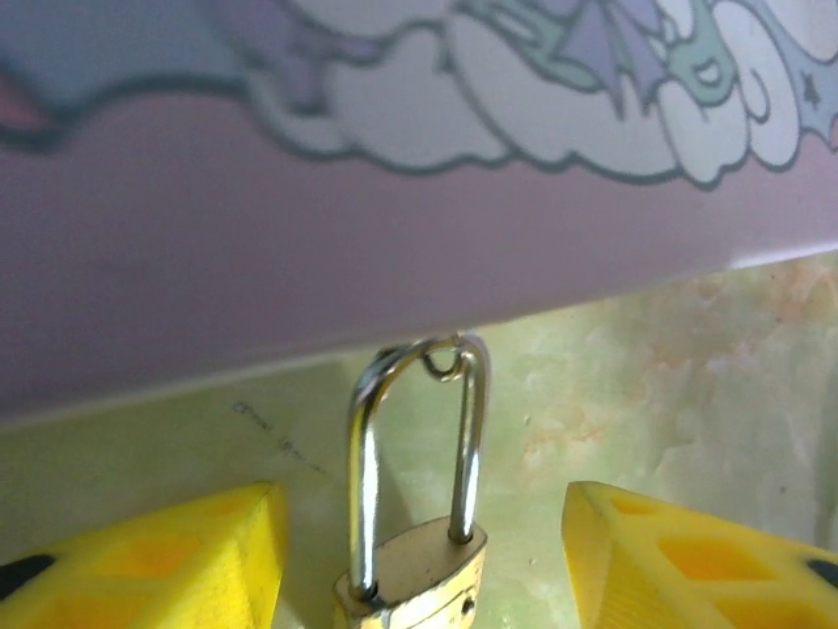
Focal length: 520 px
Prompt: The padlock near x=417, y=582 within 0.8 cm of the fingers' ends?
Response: no

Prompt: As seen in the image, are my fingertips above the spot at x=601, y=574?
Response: yes

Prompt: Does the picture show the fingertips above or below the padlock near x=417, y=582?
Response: above

